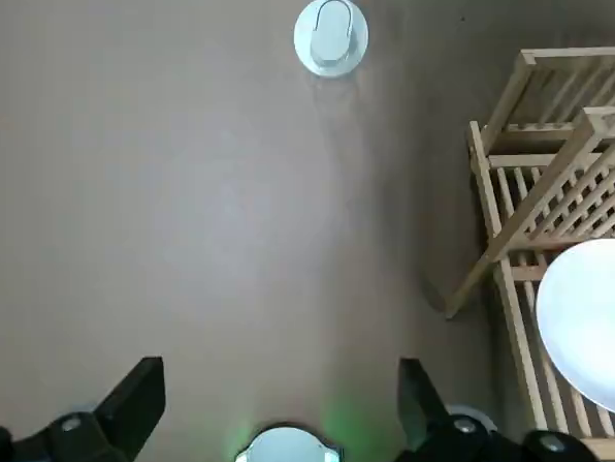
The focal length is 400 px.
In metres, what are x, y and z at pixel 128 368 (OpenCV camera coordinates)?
(-0.308, 0.236, 0.680)

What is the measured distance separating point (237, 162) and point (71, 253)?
0.304 m

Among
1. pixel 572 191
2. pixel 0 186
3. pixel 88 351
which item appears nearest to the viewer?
pixel 572 191

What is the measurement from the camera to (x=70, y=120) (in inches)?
22.10

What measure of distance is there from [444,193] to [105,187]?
497 millimetres

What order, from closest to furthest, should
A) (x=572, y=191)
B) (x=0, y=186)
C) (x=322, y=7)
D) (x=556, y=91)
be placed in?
1. (x=322, y=7)
2. (x=572, y=191)
3. (x=556, y=91)
4. (x=0, y=186)

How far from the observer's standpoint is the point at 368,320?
2.120ft

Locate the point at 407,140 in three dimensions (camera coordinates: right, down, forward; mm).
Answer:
(139, -127, 562)

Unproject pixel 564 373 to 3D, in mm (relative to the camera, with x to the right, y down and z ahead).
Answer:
(259, 143, 399)

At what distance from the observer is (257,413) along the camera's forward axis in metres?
0.703

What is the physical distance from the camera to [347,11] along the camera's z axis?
29.1 cm

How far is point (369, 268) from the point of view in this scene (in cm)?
61.9

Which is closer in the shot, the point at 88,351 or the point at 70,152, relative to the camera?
the point at 70,152

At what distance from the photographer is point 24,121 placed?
0.562 metres

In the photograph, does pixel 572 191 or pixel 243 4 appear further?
pixel 243 4

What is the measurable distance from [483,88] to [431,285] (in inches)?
11.57

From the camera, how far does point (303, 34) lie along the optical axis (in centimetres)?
31.4

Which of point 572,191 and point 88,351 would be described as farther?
point 88,351

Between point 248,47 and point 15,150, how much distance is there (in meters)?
0.370

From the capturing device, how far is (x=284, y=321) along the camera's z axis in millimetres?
649

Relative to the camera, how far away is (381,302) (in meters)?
0.636

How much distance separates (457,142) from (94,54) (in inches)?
20.10

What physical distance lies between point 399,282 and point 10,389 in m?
0.701
